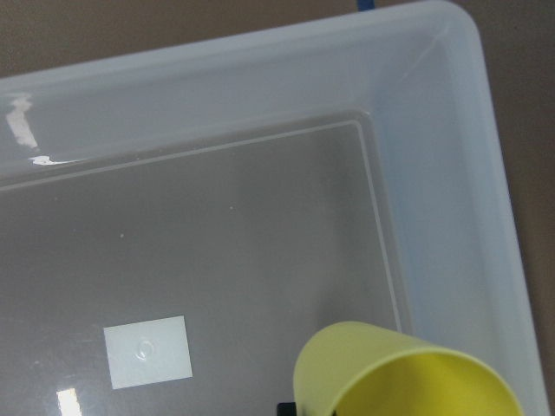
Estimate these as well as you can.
the spot at pixel (101,354)–the spot at pixel (17,330) distance (cm): 5
the spot at pixel (324,67)–the spot at pixel (406,271) distance (cm): 13
the spot at pixel (401,278)–the spot at pixel (542,94) distance (cm): 14
nearer to lens (the spot at pixel (324,67) / the spot at pixel (542,94)): spot at pixel (324,67)
estimated depth of the spot at pixel (401,278) (cm): 23
distance from camera to the spot at pixel (406,271) (cm): 23
